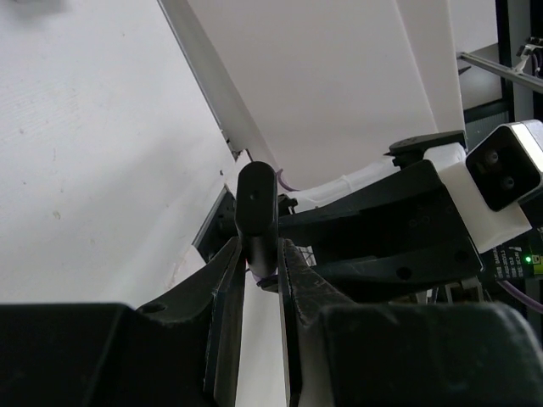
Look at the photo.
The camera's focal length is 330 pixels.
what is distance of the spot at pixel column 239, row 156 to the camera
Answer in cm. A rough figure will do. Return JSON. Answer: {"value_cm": 81}
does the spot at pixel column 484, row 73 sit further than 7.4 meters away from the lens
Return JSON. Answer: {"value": false}
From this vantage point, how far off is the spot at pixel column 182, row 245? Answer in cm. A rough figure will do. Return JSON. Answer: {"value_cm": 50}
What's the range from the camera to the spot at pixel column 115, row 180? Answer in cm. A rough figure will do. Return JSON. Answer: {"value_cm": 41}
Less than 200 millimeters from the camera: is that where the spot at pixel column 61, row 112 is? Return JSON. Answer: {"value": false}
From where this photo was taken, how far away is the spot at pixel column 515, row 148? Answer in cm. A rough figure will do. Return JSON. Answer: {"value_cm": 18}
